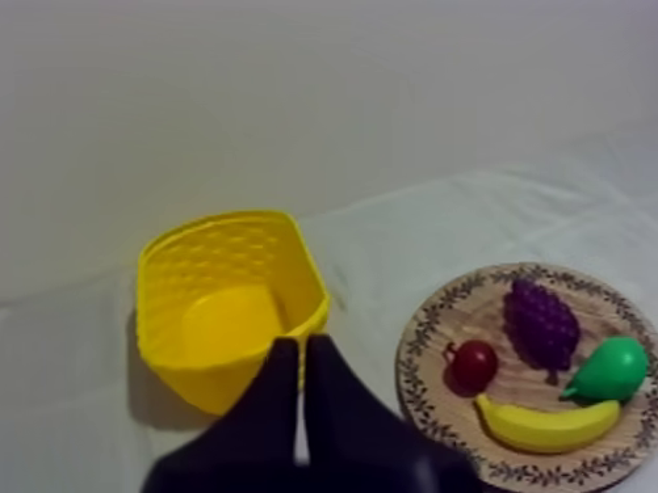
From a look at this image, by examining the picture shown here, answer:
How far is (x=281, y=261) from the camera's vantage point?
0.633 meters

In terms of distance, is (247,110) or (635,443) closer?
(635,443)

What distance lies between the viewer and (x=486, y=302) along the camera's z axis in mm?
606

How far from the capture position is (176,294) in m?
0.627

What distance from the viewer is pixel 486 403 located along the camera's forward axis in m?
0.483

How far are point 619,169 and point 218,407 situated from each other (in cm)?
79.5

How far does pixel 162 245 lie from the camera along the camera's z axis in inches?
23.29

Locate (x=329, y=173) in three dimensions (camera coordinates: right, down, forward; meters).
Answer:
(0.000, -0.111, 0.771)

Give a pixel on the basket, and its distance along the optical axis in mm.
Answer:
[227,294], 661 mm

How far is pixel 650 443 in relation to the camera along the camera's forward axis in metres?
0.413

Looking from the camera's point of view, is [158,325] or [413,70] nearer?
[158,325]

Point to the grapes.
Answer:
(540, 323)

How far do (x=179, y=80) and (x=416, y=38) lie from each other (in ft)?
1.145

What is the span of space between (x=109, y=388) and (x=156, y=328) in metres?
0.106

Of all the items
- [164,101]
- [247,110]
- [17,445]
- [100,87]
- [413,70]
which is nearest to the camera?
[17,445]

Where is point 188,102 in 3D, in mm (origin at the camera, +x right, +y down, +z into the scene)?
(-185, -192, 640)

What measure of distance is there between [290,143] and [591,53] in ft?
2.000

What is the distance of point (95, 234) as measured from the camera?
684 mm

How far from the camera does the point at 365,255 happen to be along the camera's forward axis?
0.706m
